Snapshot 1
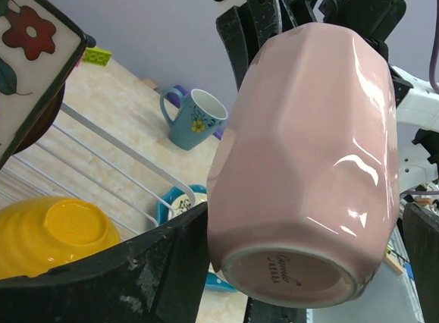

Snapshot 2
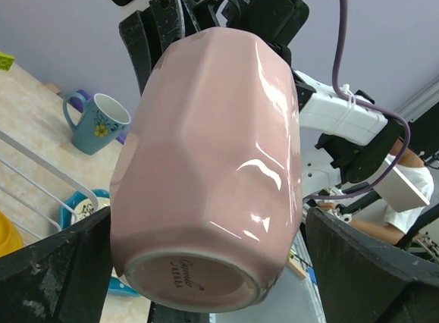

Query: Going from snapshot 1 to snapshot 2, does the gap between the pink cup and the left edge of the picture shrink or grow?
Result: Shrink.
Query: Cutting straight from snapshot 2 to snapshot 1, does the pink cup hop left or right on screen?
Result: Right.
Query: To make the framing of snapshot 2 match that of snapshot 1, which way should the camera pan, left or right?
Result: Left.
